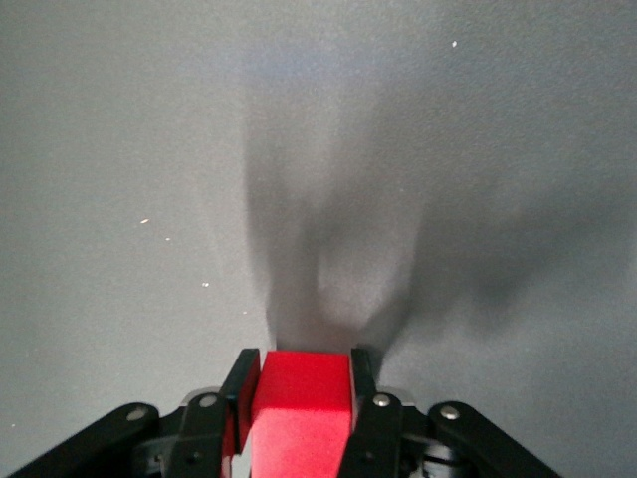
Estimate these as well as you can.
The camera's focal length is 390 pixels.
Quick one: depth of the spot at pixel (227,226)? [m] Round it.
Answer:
0.15 m
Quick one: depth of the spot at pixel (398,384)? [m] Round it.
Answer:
0.16 m
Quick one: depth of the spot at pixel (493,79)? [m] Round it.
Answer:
0.12 m
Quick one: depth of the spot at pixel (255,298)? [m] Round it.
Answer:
0.16 m
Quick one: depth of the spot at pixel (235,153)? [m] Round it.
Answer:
0.14 m
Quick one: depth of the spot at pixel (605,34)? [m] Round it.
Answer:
0.11 m
